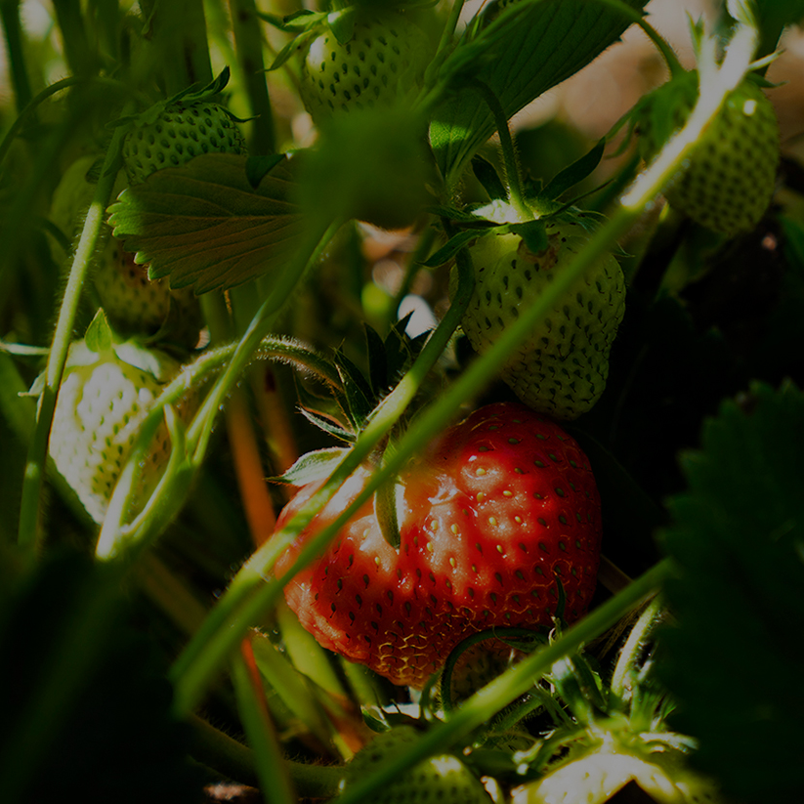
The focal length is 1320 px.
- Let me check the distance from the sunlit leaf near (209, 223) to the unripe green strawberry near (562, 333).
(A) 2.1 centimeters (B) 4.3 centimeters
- B
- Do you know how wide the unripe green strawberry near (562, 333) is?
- 1.8 centimeters
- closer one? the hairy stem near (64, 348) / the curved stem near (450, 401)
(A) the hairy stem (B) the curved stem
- B
